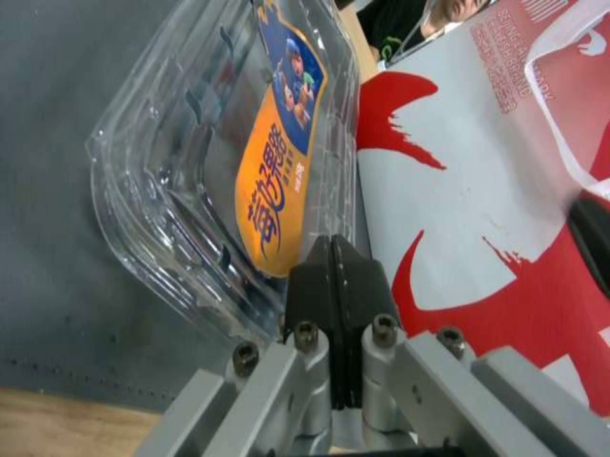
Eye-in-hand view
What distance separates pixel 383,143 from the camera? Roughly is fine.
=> Somewhere near 32 cm.
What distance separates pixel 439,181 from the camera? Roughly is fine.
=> Somewhere near 27 cm.
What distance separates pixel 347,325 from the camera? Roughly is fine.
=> Somewhere near 10 cm.
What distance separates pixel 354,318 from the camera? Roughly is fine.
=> Somewhere near 10 cm.
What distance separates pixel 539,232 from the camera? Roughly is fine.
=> Somewhere near 22 cm.
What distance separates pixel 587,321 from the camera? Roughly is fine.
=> Somewhere near 20 cm.
